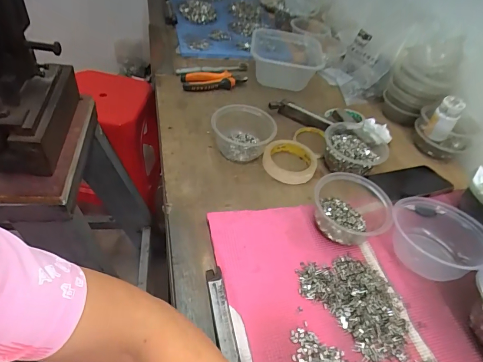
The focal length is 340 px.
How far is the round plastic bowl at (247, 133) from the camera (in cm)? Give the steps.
Edge pixels: (211, 126), (277, 126)
Real size ≈ 12.1 cm
Apparent size = 277 − 211 = 66 px
Depth = focal length × real size / apparent size = 340 × 12.1 / 66 = 62.3 cm
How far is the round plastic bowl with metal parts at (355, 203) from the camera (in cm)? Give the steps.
Edge pixels: (314, 208), (392, 208)
Real size ≈ 12.1 cm
Apparent size = 392 − 314 = 78 px
Depth = focal length × real size / apparent size = 340 × 12.1 / 78 = 52.7 cm
